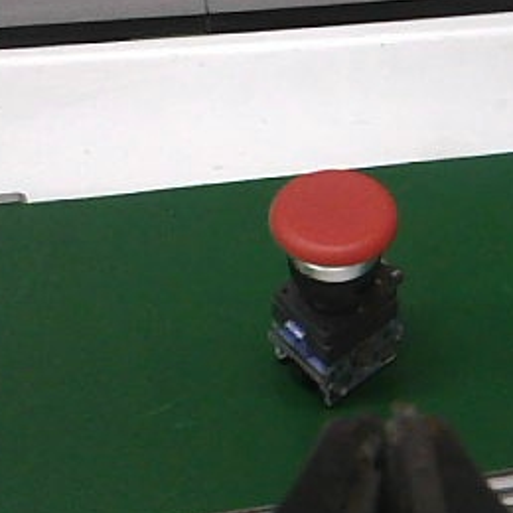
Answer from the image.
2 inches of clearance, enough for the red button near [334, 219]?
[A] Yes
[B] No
[A] Yes

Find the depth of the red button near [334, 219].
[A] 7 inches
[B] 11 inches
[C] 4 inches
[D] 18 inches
[B] 11 inches

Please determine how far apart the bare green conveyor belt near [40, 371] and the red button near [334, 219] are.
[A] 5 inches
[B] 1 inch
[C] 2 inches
[A] 5 inches

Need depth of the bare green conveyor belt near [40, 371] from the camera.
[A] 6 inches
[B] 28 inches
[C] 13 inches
[C] 13 inches

